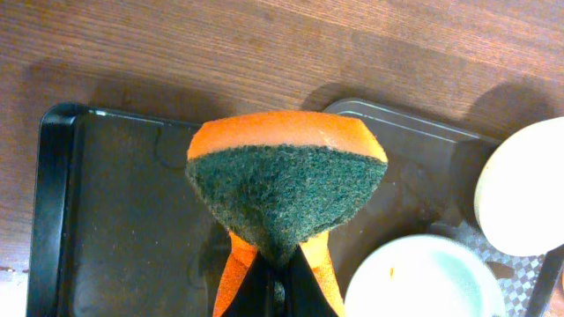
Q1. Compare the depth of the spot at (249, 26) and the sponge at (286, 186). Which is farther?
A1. spot at (249, 26)

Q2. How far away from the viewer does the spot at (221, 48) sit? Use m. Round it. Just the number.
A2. 0.29

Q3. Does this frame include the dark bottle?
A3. nope

